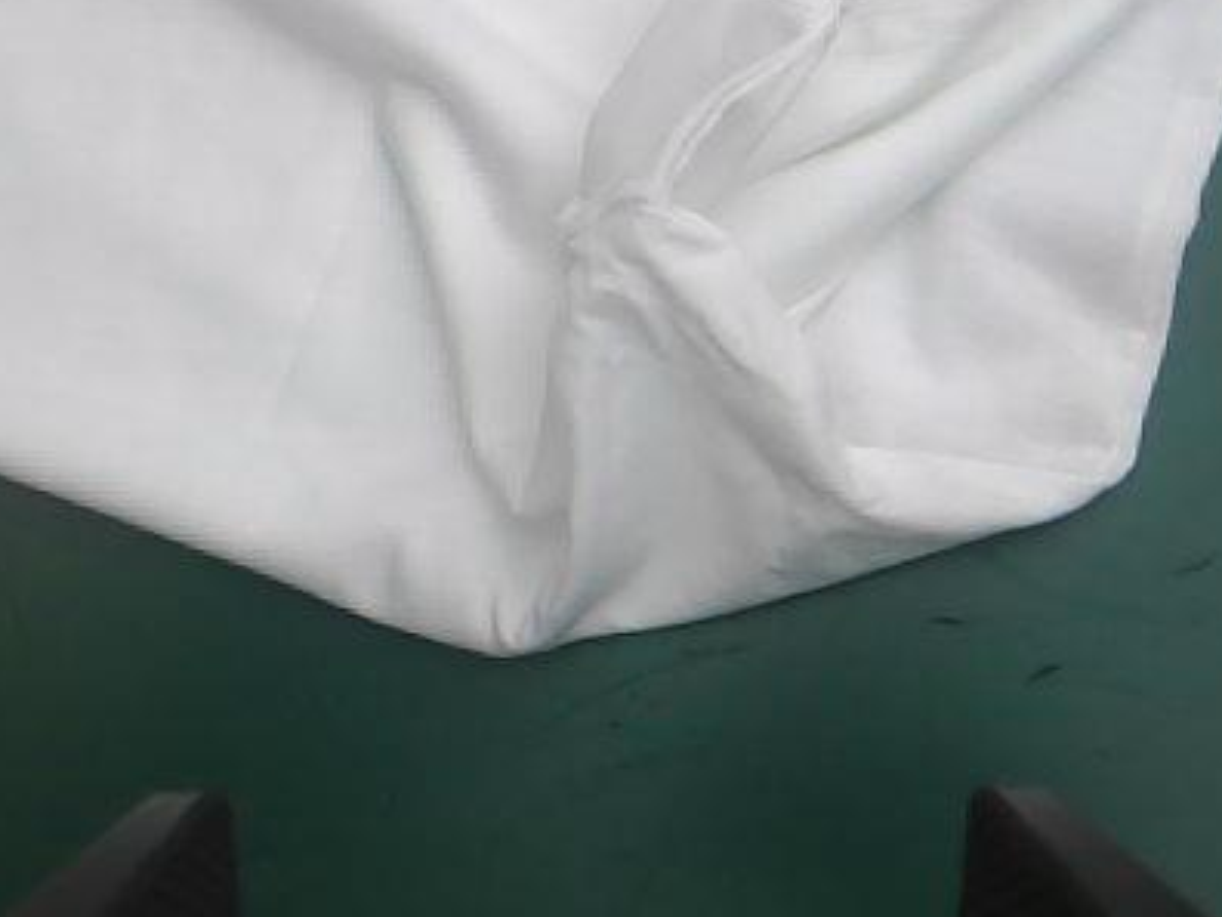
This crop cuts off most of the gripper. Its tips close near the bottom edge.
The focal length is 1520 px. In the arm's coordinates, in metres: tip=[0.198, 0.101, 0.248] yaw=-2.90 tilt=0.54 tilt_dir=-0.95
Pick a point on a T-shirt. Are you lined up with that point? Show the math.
T-shirt: at (202, 205)
Where the gripper would land: (766, 791)
Error right in the picture ≈ -0.118 m
Error up in the picture ≈ 0.118 m
Picture right, in the arm's axes = (cos(yaw), sin(yaw)) = (cos(-2.90), sin(-2.90)) = (-0.971, -0.239)
Picture up, in the arm's axes = (-sin(yaw), cos(yaw)) = (0.239, -0.971)
Move = error right · picture right + error up · picture up = -0.118 · (-0.971, -0.239) + 0.118 · (0.239, -0.971) = (0.143, -0.086) m
New position = tip + move = (0.198, 0.101) + (0.143, -0.086) = (0.341, 0.015) m
Length of the move = √(0.143² + (-0.086)²) = 0.167 m
Lined up (within 0.02 m)? 0.167 ≥ 0.02, so no
